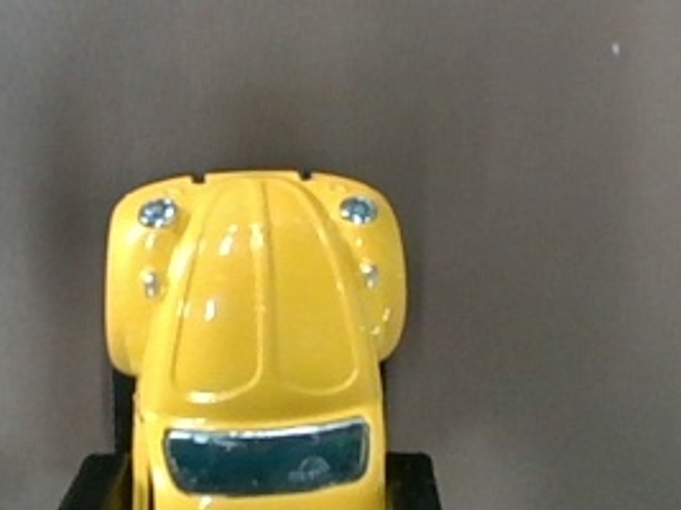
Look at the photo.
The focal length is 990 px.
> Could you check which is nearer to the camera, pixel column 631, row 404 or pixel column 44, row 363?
pixel column 44, row 363
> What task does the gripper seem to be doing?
It seems to be grasping or releasing a toy, with its dark tips on either side of it.
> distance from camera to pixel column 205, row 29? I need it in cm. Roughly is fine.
16 cm
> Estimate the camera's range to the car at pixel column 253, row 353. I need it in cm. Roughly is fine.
13 cm
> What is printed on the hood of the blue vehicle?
The vehicle is yellow, and its hood has no print.
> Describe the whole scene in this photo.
A glossy yellow toy car is seen from above on a plain grey-brown surface, with its hood, silver headlights and dark windshield in view. The rear of the car is cut off by the bottom edge, where dark gripper tips sit on either side of it. The rest of the surface is empty apart from a tiny pale speck near the top right.
